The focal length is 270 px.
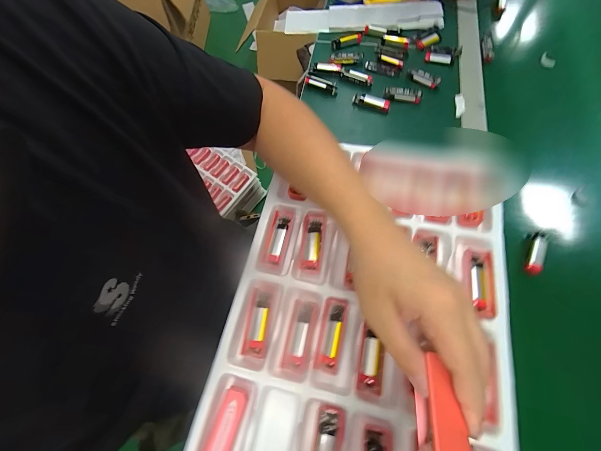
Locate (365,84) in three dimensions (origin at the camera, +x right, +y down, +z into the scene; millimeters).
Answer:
(126, -275, 533)

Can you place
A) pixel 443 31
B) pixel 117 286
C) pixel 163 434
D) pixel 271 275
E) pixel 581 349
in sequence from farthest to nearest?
pixel 581 349 → pixel 443 31 → pixel 163 434 → pixel 271 275 → pixel 117 286

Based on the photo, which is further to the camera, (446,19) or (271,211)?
(446,19)

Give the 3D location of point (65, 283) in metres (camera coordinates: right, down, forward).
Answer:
(-0.234, 0.057, 0.271)

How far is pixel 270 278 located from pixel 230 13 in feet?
8.260

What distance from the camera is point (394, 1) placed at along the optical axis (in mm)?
633

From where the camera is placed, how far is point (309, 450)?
28.4cm

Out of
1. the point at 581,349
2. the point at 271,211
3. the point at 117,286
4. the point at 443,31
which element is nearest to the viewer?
the point at 117,286

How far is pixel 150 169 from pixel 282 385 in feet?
0.856

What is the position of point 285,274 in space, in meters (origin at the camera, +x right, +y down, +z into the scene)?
(-0.019, 0.063, 0.355)

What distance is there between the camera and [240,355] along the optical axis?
1.050 ft

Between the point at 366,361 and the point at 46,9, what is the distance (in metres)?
0.390

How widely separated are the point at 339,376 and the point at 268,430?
96 mm

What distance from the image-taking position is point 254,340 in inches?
12.76

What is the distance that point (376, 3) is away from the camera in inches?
24.98

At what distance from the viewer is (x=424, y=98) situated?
1.664 feet

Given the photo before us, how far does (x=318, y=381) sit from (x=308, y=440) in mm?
56

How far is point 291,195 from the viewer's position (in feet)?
1.320

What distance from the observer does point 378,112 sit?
0.508 m

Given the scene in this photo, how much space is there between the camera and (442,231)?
357 mm

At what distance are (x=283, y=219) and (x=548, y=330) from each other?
1262 mm

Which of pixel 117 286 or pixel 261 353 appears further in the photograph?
pixel 261 353

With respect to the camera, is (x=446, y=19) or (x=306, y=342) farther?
(x=446, y=19)
